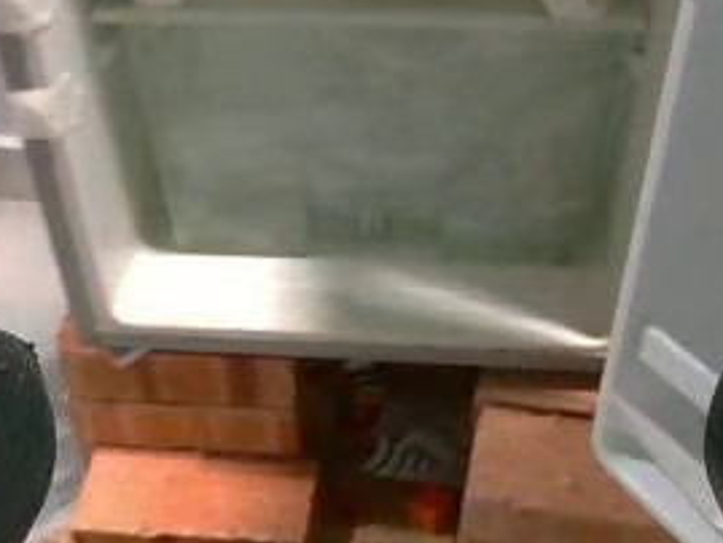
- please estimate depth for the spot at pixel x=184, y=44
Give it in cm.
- 79.1 centimetres
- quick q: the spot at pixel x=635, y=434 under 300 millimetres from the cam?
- nope
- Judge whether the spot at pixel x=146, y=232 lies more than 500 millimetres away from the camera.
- yep
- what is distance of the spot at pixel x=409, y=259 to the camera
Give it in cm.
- 90.0 centimetres
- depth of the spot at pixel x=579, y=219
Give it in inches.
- 34.6 inches
